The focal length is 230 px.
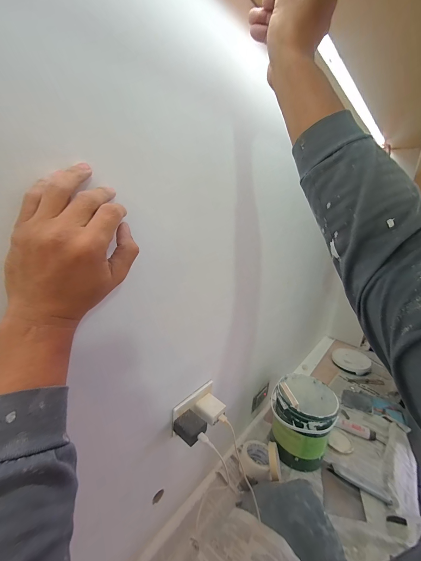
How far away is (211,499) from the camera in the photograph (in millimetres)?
613

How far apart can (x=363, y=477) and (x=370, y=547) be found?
16.7cm

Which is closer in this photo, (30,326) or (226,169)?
(30,326)

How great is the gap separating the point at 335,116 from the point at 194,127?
0.646ft

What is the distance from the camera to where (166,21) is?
10.82 inches

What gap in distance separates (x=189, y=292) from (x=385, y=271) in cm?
34.7

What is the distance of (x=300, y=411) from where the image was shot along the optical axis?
64.5 cm

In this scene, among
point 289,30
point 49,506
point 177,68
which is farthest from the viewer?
point 177,68

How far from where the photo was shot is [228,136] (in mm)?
398

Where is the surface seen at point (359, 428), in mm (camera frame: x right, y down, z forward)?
(539, 534, 832)

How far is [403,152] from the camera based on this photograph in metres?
1.121

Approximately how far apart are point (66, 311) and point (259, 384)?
79.7cm

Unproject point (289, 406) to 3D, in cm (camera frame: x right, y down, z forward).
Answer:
(22.7, 36.4, 66.6)

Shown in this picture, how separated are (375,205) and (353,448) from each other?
2.996ft

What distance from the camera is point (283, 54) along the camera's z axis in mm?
282

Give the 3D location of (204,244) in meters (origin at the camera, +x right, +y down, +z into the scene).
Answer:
(-0.011, -0.071, 0.455)

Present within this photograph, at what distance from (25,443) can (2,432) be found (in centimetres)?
1.7

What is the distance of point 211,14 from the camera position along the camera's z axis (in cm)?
30.0

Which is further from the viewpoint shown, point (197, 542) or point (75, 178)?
point (197, 542)

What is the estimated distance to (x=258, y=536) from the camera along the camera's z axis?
480mm

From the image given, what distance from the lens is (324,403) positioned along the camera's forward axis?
2.495ft

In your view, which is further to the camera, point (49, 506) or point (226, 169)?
point (226, 169)

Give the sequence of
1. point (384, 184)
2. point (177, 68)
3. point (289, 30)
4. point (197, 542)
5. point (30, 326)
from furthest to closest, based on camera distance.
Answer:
point (197, 542) → point (177, 68) → point (289, 30) → point (384, 184) → point (30, 326)
